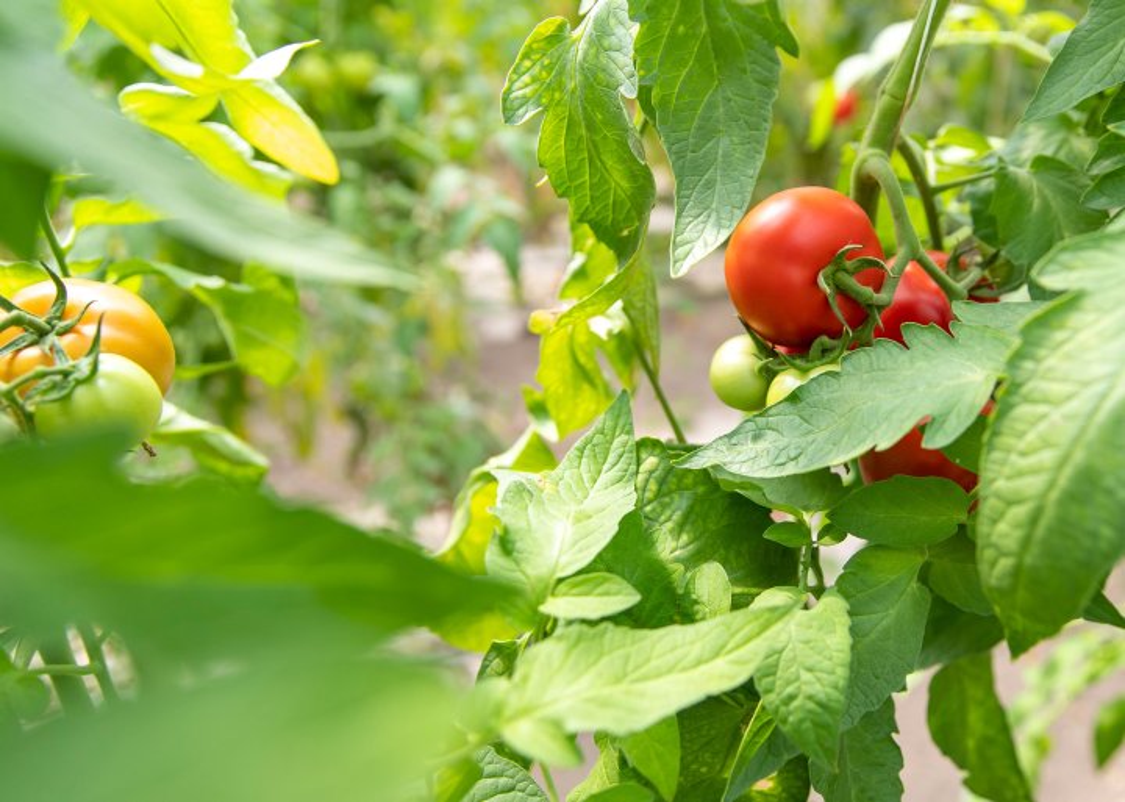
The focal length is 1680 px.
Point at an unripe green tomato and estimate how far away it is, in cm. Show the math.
Pixel: (107, 402)
Edge pixels: (35, 421), (158, 388)
Span in pixels = sqrt((158 - 35)^2 + (421 - 388)^2) = 127 px
Actual span ≈ 4.8 cm
Depth = focal length * actual span / span in pixels = 1680 * 4.8 / 127 = 63.5 cm
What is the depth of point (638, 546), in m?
0.678
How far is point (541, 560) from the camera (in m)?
0.640
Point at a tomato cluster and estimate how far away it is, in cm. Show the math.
Pixel: (807, 311)
Edge pixels: (760, 205), (963, 486)
Span in pixels = sqrt((963 - 760)^2 + (486 - 205)^2) = 347 px
Actual span ≈ 15.6 cm
Depth = focal length * actual span / span in pixels = 1680 * 15.6 / 347 = 75.5 cm
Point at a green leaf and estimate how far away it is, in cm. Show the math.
Pixel: (869, 405)
Edge pixels: (682, 465), (1010, 346)
Span in pixels = sqrt((1010 - 682)^2 + (465 - 346)^2) = 349 px
Actual span ≈ 12.8 cm
Depth = focal length * actual span / span in pixels = 1680 * 12.8 / 349 = 61.6 cm
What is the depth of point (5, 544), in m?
0.424
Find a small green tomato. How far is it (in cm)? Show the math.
Pixel: (739, 374)
Edge pixels: (730, 340), (747, 411)
Span in pixels = sqrt((747 - 730)^2 + (411 - 340)^2) = 73 px
Actual span ≈ 3.4 cm
Depth = focal length * actual span / span in pixels = 1680 * 3.4 / 73 = 78.2 cm
